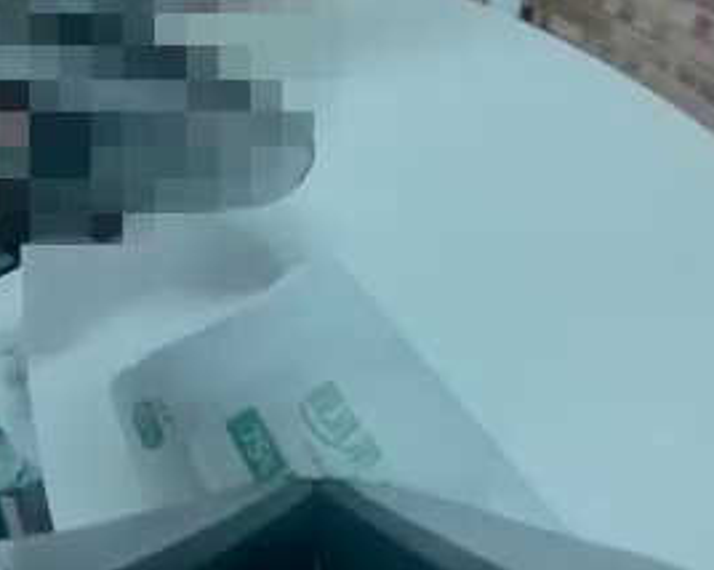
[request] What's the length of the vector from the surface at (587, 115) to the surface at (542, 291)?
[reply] 22.3 centimeters
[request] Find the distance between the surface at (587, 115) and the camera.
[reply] 34.6 centimeters
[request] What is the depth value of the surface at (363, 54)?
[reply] 40.4 centimeters
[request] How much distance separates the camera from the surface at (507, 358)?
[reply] 21.2 centimeters
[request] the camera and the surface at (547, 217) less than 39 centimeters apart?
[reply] yes
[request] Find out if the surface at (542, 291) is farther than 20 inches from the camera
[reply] no
